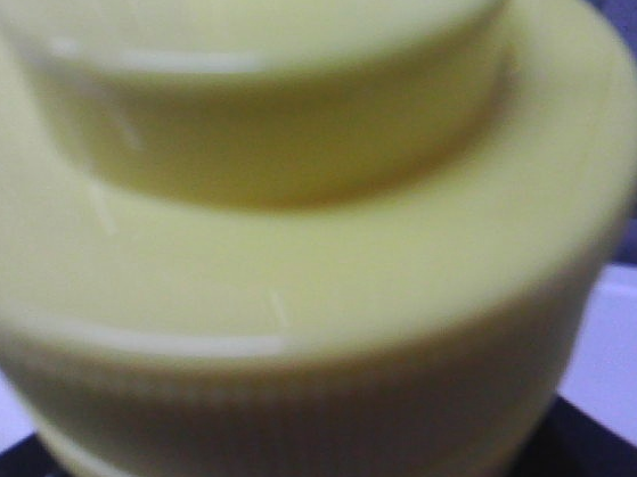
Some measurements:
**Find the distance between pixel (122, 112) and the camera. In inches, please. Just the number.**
2.2

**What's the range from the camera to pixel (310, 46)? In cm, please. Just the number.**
5.8

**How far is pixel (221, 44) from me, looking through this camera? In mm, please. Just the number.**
57

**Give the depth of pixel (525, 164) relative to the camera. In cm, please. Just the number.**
6.0

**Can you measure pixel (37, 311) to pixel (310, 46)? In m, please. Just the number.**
0.036

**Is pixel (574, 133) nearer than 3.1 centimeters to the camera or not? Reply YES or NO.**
NO

